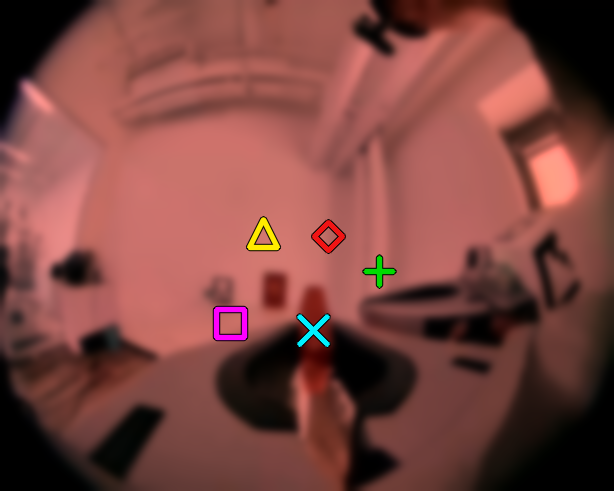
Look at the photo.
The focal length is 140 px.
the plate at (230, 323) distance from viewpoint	673 mm.
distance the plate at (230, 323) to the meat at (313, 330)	826 mm.
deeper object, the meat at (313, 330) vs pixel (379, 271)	Pixel (379, 271).
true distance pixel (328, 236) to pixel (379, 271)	584 mm.
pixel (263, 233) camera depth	1121 mm.
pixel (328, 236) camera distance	1211 mm.
